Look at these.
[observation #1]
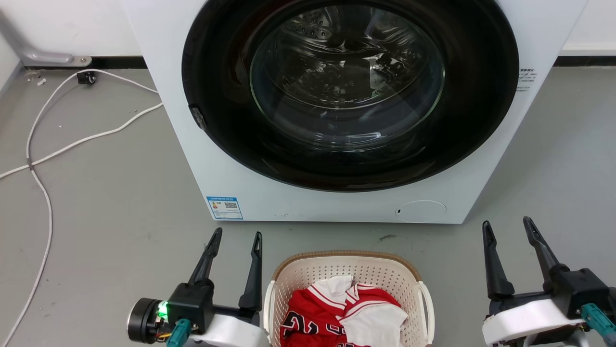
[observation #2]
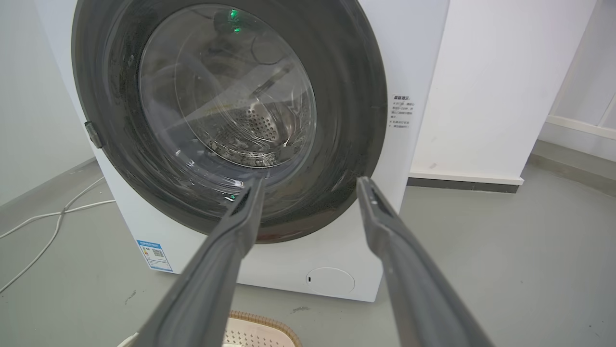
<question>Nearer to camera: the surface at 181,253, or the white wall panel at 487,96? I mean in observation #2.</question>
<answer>The surface at 181,253</answer>
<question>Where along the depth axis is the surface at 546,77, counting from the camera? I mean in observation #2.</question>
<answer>730 millimetres</answer>
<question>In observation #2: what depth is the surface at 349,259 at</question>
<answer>510 millimetres</answer>
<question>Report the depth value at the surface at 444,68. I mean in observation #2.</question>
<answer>786 millimetres</answer>
